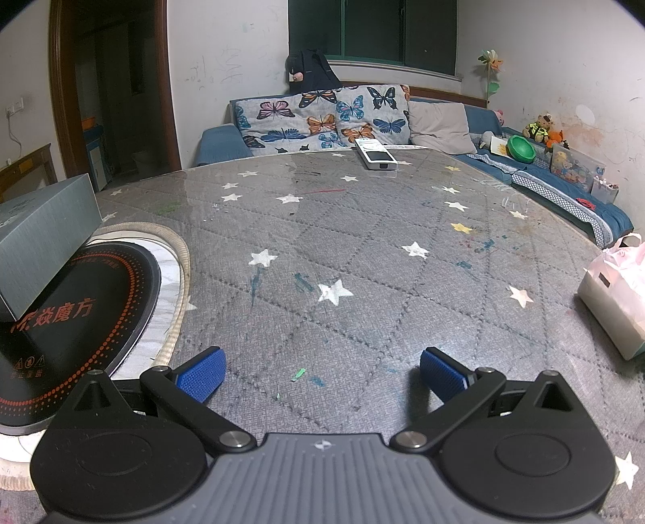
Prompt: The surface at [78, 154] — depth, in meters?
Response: 1.469 m

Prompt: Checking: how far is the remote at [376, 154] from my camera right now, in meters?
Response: 0.457 m

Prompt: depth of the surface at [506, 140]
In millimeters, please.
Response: 2078 mm

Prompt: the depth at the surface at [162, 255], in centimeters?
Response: 25.1 cm

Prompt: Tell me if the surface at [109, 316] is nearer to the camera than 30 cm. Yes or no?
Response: yes

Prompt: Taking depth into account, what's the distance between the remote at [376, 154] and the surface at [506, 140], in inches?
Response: 96.6 in

